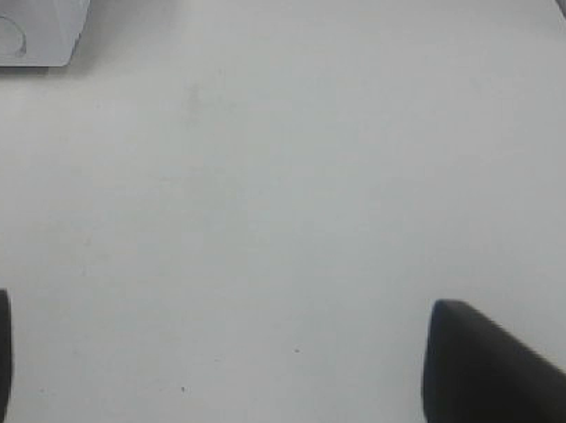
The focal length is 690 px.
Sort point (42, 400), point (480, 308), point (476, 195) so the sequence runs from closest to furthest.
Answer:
1. point (42, 400)
2. point (480, 308)
3. point (476, 195)

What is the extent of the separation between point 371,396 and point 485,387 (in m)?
0.28

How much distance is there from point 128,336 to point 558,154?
1.025 ft

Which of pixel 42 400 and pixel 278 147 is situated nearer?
pixel 42 400

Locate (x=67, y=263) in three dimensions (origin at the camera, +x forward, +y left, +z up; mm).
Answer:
(419, 132, -32)

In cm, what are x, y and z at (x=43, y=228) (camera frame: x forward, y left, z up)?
(43.4, 15.3, -1.1)

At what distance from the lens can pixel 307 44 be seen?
558mm

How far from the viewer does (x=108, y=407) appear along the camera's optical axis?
0.36 meters

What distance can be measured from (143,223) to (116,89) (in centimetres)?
13.3

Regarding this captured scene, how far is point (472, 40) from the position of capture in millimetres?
568

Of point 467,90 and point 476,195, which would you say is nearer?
point 476,195

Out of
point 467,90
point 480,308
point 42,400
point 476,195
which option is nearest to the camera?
point 42,400

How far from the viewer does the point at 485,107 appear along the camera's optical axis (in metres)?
0.52

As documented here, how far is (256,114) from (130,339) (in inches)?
7.74

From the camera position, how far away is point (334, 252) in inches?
17.00

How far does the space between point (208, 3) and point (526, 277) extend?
1.126 feet

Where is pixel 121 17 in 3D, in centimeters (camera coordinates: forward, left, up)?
(57.4, 13.8, 16.6)

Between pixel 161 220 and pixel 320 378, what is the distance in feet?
0.47

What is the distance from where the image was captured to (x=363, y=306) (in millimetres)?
410

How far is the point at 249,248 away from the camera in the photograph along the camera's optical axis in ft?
1.42

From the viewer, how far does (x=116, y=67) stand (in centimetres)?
53.4

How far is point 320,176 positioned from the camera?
0.47 metres

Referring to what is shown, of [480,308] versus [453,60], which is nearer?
[480,308]
